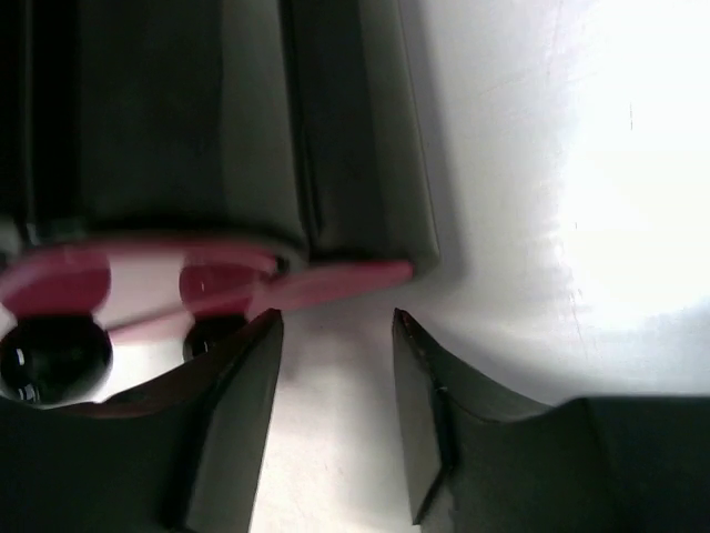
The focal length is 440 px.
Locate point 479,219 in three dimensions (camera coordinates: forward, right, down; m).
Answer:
(0.148, 0.042, -0.018)

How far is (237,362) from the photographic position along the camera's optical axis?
0.322ft

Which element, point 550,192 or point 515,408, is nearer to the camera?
point 515,408

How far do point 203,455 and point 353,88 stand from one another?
9.6cm

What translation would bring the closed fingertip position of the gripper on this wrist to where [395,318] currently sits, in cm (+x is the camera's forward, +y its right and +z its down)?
(0.1, 2.0, -0.1)

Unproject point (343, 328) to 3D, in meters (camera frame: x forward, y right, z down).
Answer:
(0.183, -0.005, 0.023)

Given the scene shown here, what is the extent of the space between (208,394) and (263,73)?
0.06 metres

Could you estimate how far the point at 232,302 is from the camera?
0.484 feet

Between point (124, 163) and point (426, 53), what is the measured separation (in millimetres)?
133

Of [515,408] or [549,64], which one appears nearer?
[515,408]

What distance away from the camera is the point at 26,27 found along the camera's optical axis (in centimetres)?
6.4

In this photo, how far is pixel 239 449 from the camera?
0.10 meters

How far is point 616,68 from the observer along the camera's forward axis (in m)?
0.12

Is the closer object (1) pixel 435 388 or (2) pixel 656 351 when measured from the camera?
(1) pixel 435 388

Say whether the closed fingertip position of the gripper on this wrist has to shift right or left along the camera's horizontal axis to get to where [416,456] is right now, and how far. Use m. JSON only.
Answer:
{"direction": "right", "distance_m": 0.021}

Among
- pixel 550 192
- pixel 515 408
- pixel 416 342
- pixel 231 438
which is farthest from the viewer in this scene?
pixel 550 192

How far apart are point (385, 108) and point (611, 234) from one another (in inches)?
2.91

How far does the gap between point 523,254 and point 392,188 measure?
0.163 feet

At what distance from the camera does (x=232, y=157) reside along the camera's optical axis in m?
0.08

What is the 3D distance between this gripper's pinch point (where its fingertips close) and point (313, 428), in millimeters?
66

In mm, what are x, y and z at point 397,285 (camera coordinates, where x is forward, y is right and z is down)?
(164, 16, 5)

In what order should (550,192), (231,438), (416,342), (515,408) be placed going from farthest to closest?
(550,192) > (416,342) > (231,438) > (515,408)

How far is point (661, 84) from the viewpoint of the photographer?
0.384 feet

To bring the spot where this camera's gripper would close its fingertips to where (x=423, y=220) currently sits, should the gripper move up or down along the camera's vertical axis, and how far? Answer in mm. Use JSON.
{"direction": "up", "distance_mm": 32}

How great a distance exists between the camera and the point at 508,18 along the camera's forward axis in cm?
14.5

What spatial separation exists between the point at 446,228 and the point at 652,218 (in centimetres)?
6.2

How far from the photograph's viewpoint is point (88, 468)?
48 millimetres
